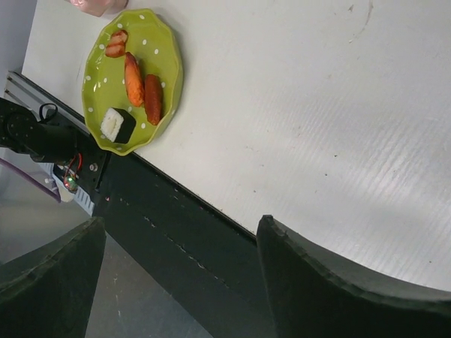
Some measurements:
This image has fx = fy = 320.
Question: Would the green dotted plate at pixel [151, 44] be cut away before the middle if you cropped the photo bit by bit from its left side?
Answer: yes

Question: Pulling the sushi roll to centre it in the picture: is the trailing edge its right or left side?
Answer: left

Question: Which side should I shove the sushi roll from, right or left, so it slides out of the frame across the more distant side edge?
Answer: left

